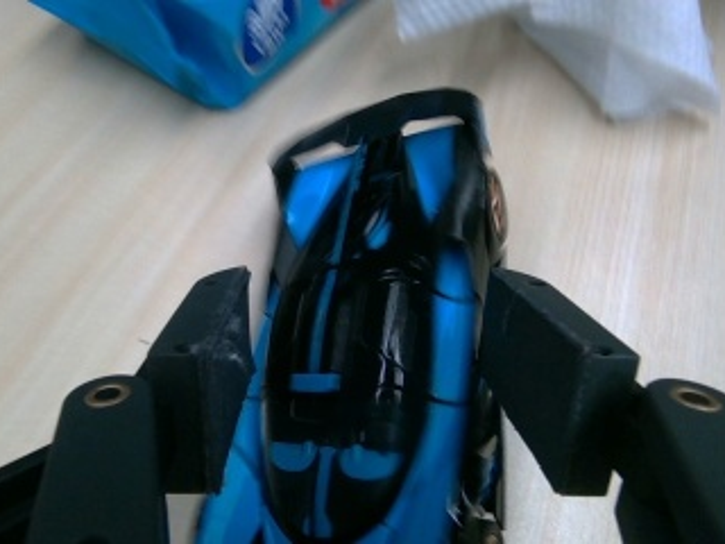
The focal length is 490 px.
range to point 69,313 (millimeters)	164
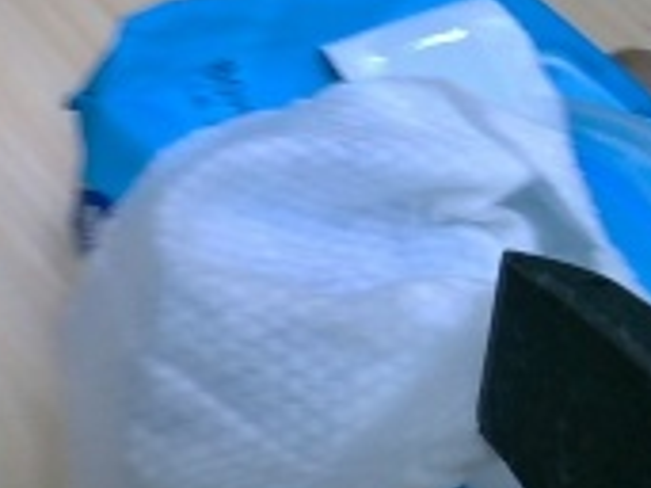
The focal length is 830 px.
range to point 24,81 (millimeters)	232
